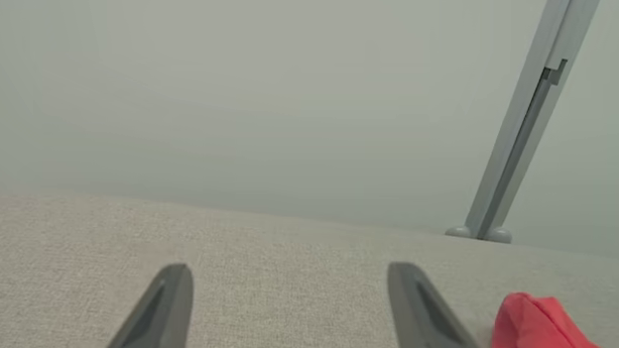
**Question:** I need to know which is nearer the camera, the spot at (598, 283) or the spot at (388, 25).
**Answer:** The spot at (598, 283)

**Question:** Under 30 cm from the camera, the spot at (491, 91)? Answer yes or no.
**Answer:** No

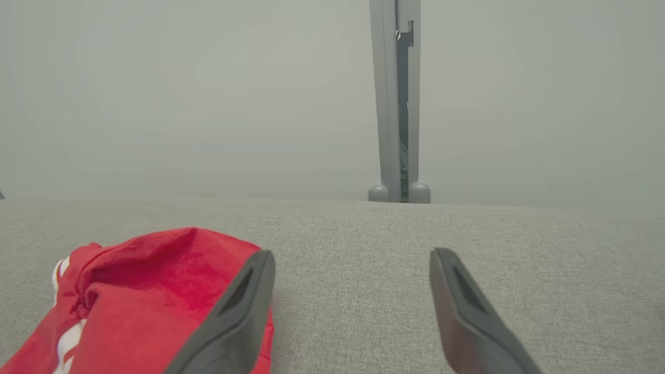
**Question:** I need to know which is nearer the camera, the spot at (399, 315) or the spot at (428, 12).
**Answer:** The spot at (399, 315)

**Question:** Under 40 cm from the camera, the spot at (368, 160)? Answer yes or no.
**Answer:** No

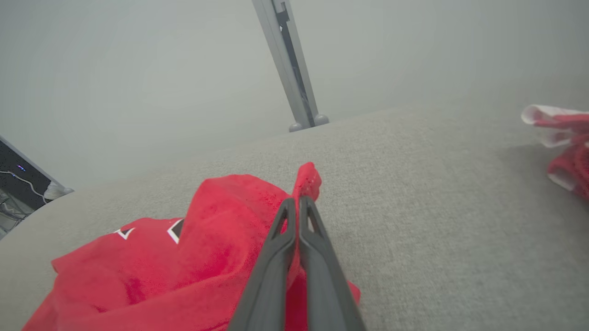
**Question:** I need to know which is nearer the camera, the spot at (452, 55) or the spot at (348, 189).
**Answer:** The spot at (348, 189)

**Question:** Under 47 cm from the camera, the spot at (331, 209)? Answer yes or no.
**Answer:** Yes

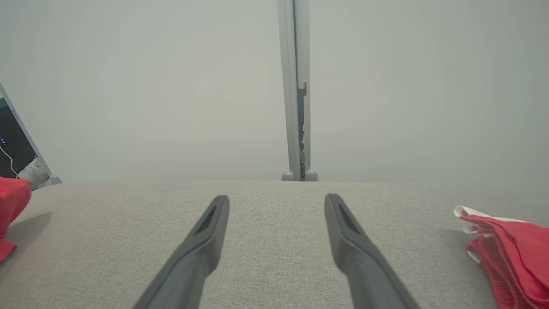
**Question:** I need to know which is nearer the camera, the spot at (140, 245) or the spot at (24, 50).
**Answer:** The spot at (140, 245)

**Question:** Under 89 cm from the camera, the spot at (50, 216)? Answer yes or no.
**Answer:** Yes

